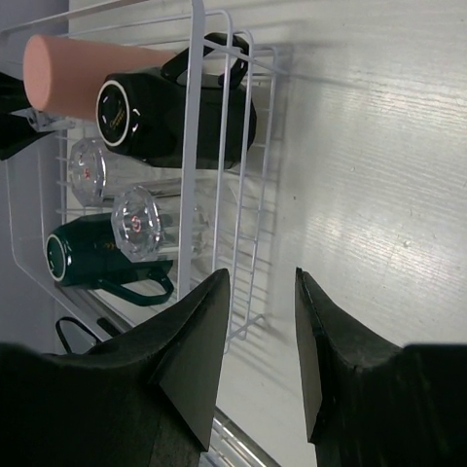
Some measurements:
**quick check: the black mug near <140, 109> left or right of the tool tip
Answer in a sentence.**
Horizontally, the black mug near <140, 109> is offset from the gripper to the left.

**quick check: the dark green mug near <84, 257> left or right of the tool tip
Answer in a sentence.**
Horizontally, the dark green mug near <84, 257> is offset from the gripper to the left.

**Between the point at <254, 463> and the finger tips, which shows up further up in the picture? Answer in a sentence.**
In the picture, the finger tips appear further up.

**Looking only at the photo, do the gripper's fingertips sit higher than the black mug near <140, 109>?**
No.

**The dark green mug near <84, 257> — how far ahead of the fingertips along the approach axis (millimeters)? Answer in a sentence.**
The gripper's remaining advance to be level with the dark green mug near <84, 257> is 132 millimeters.

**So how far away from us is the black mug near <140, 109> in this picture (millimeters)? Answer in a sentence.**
Looking through the camera, the black mug near <140, 109> is about 269 millimeters away.

